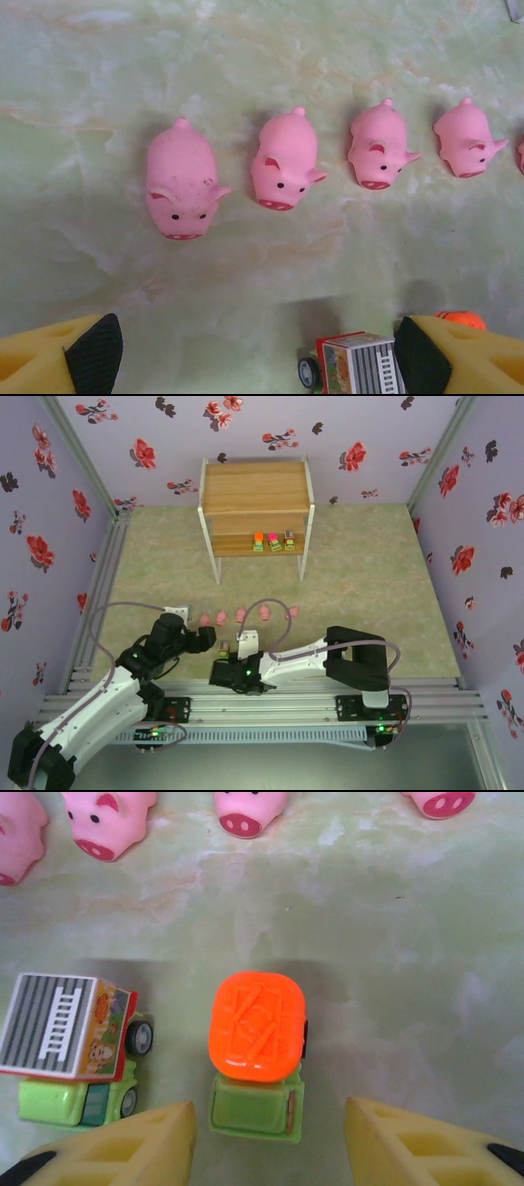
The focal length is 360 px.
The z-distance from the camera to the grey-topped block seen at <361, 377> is 139 mm.
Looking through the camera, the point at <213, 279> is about 163 mm away.
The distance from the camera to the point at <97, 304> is 142 mm.
